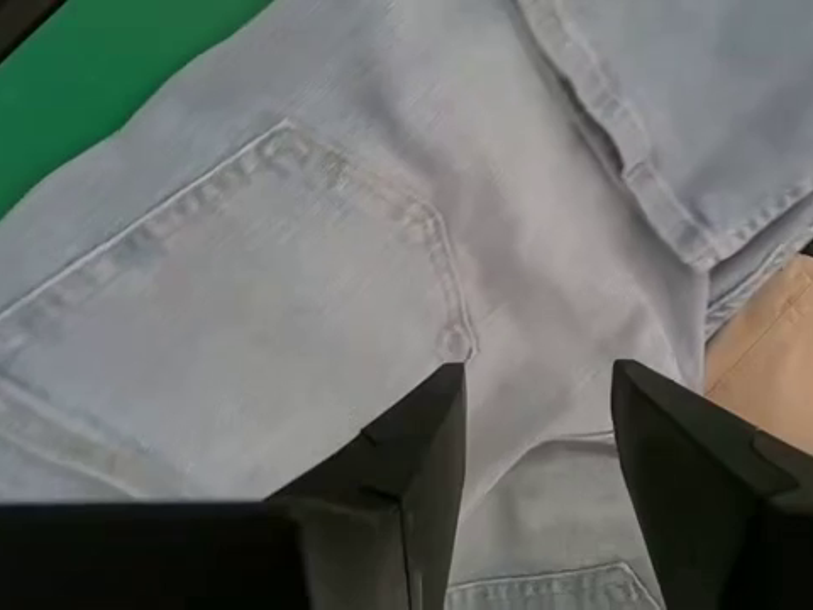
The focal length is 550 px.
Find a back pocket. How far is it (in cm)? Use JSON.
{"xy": [244, 324], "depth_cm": 21.5}
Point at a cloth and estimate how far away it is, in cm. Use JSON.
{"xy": [505, 185], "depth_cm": 24.7}
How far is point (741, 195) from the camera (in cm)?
27.6
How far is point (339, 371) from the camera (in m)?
0.233
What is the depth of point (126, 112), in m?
0.186
